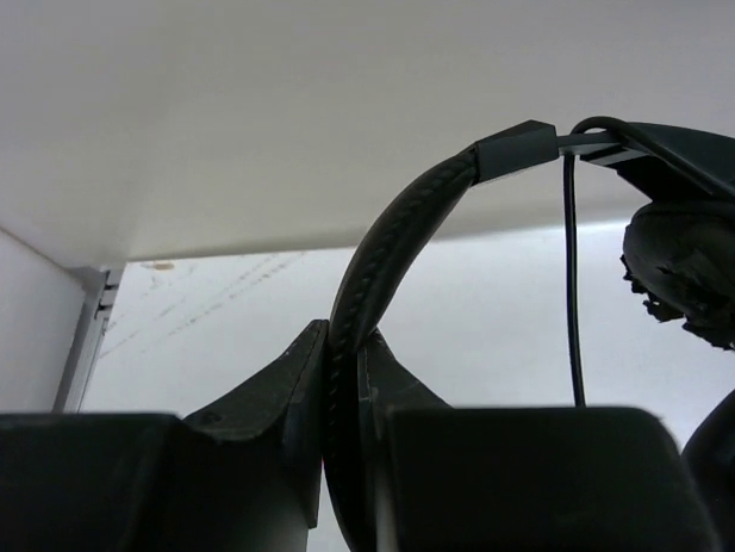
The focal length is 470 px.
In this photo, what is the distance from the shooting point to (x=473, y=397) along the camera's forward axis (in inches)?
17.12

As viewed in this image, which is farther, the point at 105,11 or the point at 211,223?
the point at 211,223

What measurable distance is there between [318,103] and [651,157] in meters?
0.28

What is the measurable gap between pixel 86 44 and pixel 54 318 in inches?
16.58

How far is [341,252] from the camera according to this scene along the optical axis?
53.8cm

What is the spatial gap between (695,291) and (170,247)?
0.55 metres

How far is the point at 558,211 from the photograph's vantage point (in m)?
0.49

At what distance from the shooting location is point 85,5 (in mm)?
304

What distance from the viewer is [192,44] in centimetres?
32.8

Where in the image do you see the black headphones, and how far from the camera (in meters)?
[397, 233], 0.121 meters

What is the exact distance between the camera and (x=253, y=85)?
35.8cm

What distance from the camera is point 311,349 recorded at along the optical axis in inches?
4.32

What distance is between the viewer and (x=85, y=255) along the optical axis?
0.60 metres

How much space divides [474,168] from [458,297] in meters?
0.37

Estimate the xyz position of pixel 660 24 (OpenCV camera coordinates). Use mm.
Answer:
(193, -166, 305)

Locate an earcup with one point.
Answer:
(689, 268)

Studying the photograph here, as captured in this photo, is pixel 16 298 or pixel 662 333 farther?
pixel 16 298

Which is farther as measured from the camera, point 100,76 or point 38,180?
point 38,180

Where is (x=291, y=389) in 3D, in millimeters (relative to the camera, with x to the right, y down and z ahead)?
(-14, 21, 87)
